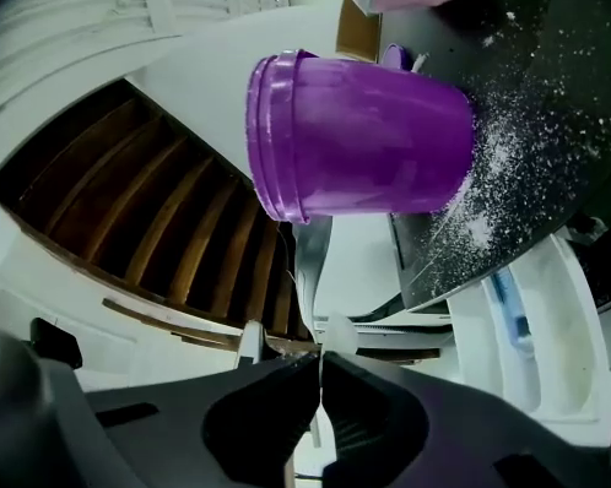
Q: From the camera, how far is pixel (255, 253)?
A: 1647 mm
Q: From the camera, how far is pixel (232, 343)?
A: 1430 mm
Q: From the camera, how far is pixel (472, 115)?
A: 94 mm
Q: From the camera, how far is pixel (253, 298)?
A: 1390 mm
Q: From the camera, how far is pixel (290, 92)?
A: 101 mm
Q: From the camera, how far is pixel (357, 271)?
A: 467 mm
